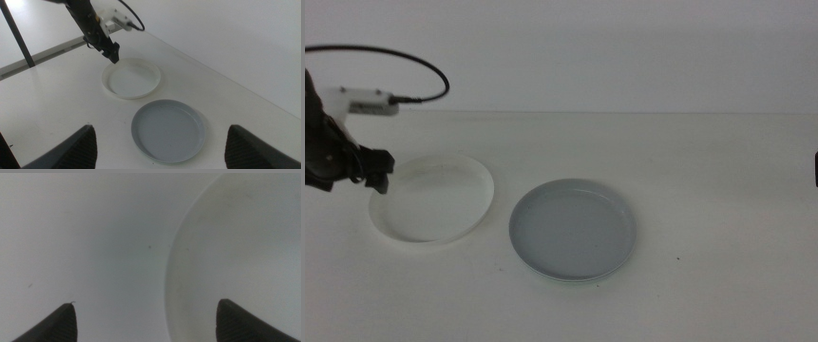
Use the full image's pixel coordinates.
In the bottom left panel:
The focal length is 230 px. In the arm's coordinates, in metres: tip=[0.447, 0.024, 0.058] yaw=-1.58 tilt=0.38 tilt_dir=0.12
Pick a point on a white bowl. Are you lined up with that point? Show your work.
White bowl: at (240, 255)
Where the gripper would land: (149, 299)
Offset right in the image ≈ 0.066 m
Offset up in the image ≈ 0.029 m
Image right, in the arm's axes = (cos(yaw), sin(yaw)) = (cos(-1.58), sin(-1.58)) = (-0.009, -1.000)
Image up, in the arm's axes = (-sin(yaw), cos(yaw)) = (1.000, -0.009)
Move = offset right * image right + offset up * image up = 0.066 * (-0.009, -1.000) + 0.029 * (1.000, -0.009) = (0.028, -0.066) m
Target = tip + move = (0.447, 0.024) + (0.028, -0.066) = (0.475, -0.042) m
Distance to move = sqrt(0.028^2 + (-0.066)^2) = 0.072 m
Lined up (within 0.02 m)? 0.072 >= 0.02, so no
